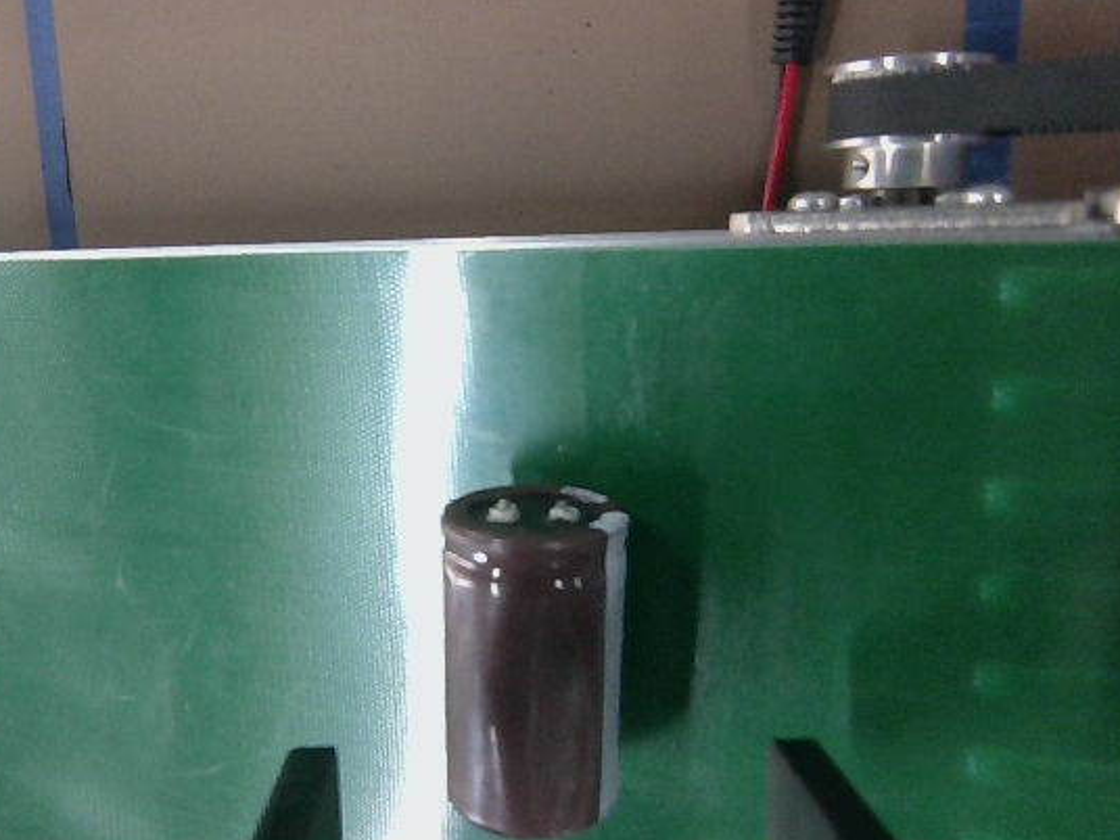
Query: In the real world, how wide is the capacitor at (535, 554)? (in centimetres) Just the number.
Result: 2.9
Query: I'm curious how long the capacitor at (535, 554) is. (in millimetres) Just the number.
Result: 59
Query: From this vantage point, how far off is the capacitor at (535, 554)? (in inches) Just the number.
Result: 5.8
